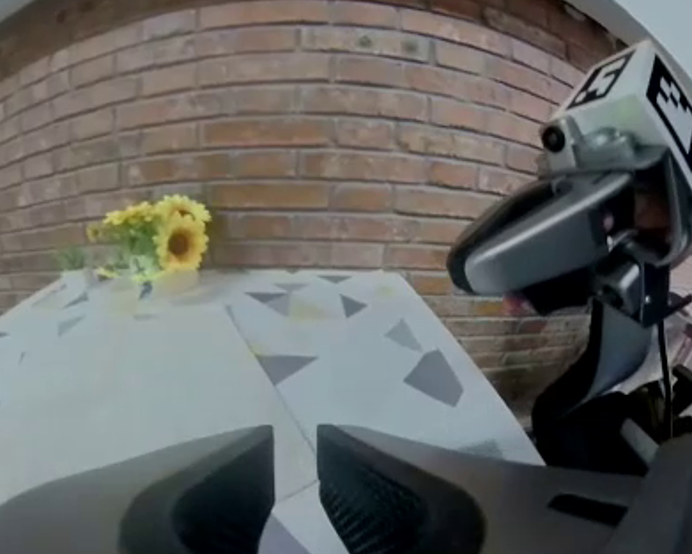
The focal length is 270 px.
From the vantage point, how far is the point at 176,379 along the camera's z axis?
0.23 m

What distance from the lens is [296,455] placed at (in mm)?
180

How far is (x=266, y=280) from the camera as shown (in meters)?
0.49

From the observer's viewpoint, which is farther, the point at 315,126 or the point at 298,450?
the point at 315,126

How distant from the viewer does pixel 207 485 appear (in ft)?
0.17

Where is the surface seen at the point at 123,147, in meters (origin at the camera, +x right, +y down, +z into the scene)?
(-0.435, -0.275, 0.399)

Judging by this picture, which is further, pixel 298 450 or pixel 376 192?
pixel 376 192

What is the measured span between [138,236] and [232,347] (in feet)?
0.79

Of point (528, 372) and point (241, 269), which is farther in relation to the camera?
point (528, 372)

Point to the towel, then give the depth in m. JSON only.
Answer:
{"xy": [92, 376], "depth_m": 0.208}

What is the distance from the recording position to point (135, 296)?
1.279ft

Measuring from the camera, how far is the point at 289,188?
0.49 meters

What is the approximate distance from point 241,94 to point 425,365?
0.53 m

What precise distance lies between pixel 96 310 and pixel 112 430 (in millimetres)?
291

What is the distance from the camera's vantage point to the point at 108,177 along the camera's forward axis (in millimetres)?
412

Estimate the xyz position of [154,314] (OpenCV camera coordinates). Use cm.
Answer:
(-29.5, 5.5, 34.5)

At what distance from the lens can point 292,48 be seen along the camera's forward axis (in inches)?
15.73

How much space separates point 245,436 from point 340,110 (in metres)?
0.52
